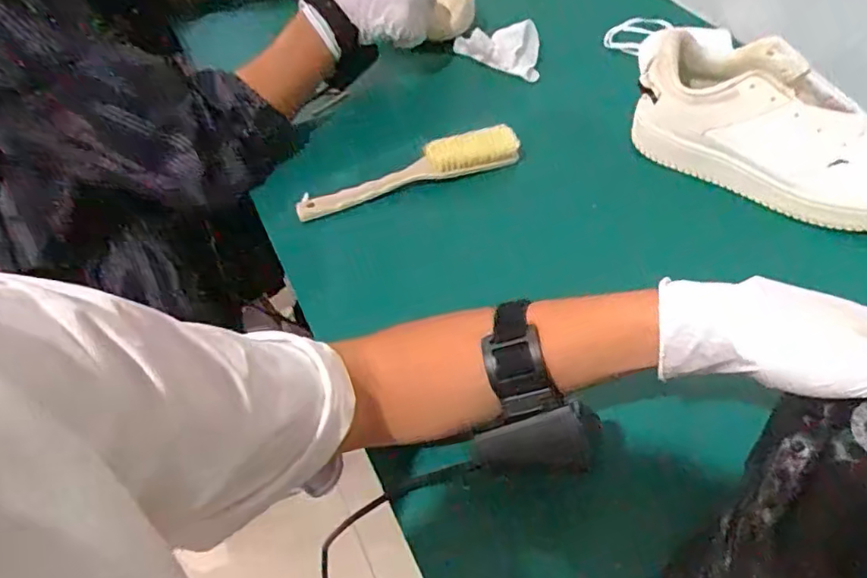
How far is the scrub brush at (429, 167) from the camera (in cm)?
58.7
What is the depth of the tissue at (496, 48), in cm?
71.4
